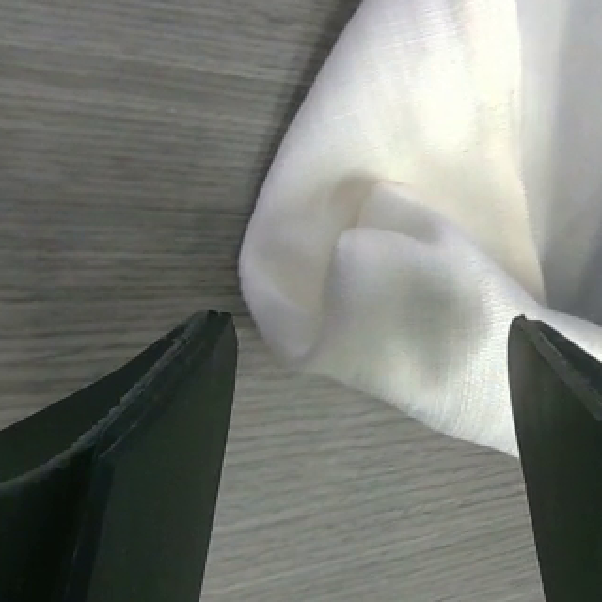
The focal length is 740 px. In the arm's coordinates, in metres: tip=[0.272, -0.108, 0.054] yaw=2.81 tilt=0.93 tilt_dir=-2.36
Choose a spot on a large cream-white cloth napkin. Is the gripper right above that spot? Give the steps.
Large cream-white cloth napkin: pixel (550, 85)
Spot straight below the gripper: (303, 312)
Offset right in the image ≈ 0.083 m
Offset up in the image ≈ 0.059 m
Image right, in the arm's axes = (cos(yaw), sin(yaw)) = (cos(2.81), sin(2.81)) = (-0.946, 0.326)
Image up, in the arm's axes = (-sin(yaw), cos(yaw)) = (-0.326, -0.946)
Move = offset right × image right + offset up × image up = 0.083 × (-0.946, 0.326) + 0.059 × (-0.326, -0.946) = (-0.098, -0.029) m
Goal = tip + move = (0.272, -0.108) + (-0.098, -0.029) = (0.174, -0.137) m
Length of the move = √((-0.098)² + (-0.029)²) = 0.102 m
Lined up (within 0.02 m)? 0.102 ≥ 0.02, so no
